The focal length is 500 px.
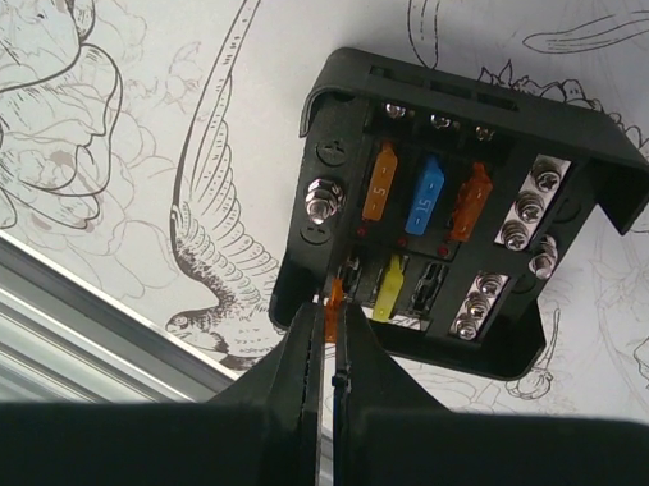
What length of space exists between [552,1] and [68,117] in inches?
5.97

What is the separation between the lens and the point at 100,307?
0.232 m

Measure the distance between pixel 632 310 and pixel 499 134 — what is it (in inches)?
4.04

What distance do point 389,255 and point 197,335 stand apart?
0.375 ft

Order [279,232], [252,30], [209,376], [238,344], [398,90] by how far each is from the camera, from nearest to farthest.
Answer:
[398,90] < [252,30] < [279,232] < [238,344] < [209,376]

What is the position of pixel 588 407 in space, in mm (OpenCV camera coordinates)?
(118, 73, 219)

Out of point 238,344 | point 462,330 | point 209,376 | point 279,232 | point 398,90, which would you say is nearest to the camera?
point 398,90

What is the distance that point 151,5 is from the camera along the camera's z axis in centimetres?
14.4

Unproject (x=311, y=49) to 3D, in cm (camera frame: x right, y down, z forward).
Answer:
(-0.4, -5.6, 14.5)

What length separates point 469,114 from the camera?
0.389ft

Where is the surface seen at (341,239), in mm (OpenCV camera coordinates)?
(5, -1, 151)

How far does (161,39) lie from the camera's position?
14.9 cm

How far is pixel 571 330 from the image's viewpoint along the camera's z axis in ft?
0.636

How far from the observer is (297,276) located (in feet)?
0.559

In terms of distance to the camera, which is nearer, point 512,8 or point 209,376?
point 512,8

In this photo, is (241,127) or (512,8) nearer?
(512,8)

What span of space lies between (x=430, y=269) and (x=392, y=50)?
0.066 meters

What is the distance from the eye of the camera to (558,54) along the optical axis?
136mm

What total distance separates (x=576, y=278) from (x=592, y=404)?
76 millimetres

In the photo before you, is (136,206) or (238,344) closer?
(136,206)

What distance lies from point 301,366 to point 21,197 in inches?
6.13

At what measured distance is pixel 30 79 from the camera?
16.4cm

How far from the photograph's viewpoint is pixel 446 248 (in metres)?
0.148
